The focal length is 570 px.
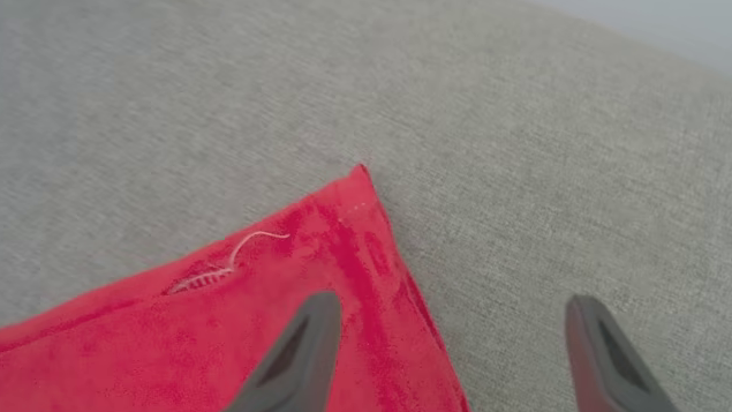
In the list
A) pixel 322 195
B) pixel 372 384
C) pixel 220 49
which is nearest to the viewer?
pixel 372 384

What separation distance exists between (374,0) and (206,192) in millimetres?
128

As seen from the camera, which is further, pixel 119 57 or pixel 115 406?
pixel 119 57

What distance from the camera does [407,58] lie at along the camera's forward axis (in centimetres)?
26.1

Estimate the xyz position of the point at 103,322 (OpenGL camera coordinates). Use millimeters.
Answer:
(-89, -40, -208)

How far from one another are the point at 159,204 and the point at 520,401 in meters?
0.151

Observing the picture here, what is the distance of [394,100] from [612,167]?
0.314 ft

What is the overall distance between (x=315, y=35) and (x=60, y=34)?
0.380 feet

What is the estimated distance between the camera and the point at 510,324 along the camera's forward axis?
0.638 feet

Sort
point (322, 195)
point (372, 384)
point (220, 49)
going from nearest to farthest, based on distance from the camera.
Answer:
1. point (372, 384)
2. point (322, 195)
3. point (220, 49)

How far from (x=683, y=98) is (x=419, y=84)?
121mm

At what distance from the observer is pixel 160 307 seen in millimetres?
209

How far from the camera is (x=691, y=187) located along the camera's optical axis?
218 millimetres

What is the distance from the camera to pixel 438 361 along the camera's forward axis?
0.188 m

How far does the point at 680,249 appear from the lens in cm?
20.4

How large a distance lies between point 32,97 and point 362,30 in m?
0.144

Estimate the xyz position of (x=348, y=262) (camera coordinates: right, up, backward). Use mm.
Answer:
(-6, -20, -208)

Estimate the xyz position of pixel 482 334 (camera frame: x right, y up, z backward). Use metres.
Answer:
(0.040, -0.044, -0.194)

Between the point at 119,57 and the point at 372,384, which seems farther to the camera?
the point at 119,57

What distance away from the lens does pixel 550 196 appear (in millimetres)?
218

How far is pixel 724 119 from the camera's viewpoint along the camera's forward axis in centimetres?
23.8

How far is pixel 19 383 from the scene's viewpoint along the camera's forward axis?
204 mm

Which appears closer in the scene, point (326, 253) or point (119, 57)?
point (326, 253)
